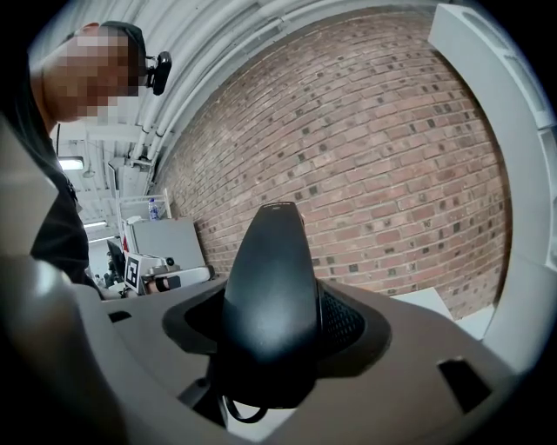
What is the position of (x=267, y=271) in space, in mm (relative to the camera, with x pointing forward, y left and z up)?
(93, 6, -40)

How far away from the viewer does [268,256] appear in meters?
0.10

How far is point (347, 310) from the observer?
0.205 feet

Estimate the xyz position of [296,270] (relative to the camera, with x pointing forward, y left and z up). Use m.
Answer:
(0.093, -0.015, -0.039)

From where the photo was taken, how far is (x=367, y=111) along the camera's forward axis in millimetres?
421

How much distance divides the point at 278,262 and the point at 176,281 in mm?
188

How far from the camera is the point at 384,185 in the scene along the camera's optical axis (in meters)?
0.45

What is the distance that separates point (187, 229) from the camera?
1.02m

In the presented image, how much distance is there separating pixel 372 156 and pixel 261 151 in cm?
57.7

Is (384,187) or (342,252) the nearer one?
(384,187)

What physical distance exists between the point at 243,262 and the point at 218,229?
3.330 ft

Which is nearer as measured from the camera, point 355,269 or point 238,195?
point 355,269

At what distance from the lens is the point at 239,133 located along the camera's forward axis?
2.553 ft

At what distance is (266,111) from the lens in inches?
26.02

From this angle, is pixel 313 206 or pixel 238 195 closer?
pixel 313 206

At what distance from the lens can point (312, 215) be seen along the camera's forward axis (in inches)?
24.62

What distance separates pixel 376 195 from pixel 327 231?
10.66 inches

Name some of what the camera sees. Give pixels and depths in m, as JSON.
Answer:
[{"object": "handset", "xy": [268, 301], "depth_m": 0.079}]
